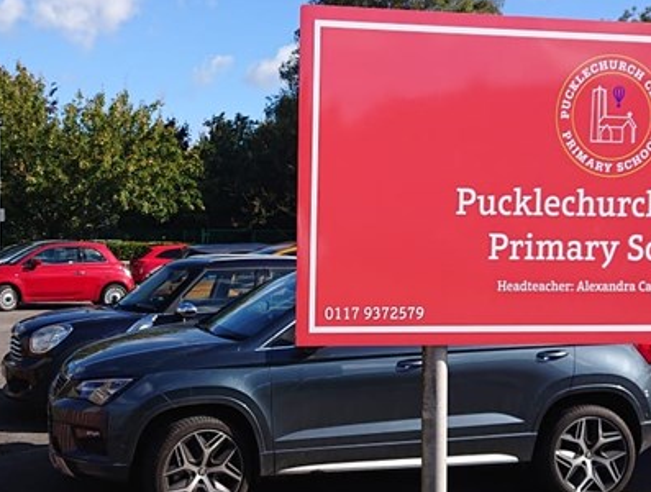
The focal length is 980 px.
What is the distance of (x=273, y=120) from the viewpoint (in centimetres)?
5125

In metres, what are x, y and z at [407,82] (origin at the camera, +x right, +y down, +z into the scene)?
(0.33, -0.65, 3.95)

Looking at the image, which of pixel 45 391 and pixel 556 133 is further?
pixel 45 391

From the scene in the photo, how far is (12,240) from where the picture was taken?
36473 mm

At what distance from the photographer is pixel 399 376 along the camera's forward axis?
650 cm

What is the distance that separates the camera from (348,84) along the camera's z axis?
3.88 metres

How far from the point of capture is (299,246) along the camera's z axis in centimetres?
380

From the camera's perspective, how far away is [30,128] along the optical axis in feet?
119

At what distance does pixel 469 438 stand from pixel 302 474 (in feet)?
3.72

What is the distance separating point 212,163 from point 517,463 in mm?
44941

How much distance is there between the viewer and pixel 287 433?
6.25 meters

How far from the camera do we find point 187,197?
4003 cm

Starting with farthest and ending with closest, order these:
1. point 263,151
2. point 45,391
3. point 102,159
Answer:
point 263,151 > point 102,159 > point 45,391

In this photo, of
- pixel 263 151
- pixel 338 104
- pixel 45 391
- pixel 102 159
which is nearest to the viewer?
pixel 338 104

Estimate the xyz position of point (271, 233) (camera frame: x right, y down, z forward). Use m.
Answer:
(-2.58, -0.59, 46.29)

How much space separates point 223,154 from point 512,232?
47700 millimetres

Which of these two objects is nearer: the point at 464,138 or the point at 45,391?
the point at 464,138

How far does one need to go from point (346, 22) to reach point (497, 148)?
0.81 meters

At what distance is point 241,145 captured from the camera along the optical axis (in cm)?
5148

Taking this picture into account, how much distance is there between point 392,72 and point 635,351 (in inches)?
159

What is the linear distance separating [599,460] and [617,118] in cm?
340

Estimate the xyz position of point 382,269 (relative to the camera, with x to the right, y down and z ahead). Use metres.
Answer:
(0.23, 0.10, 3.95)

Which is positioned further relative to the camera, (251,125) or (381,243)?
(251,125)
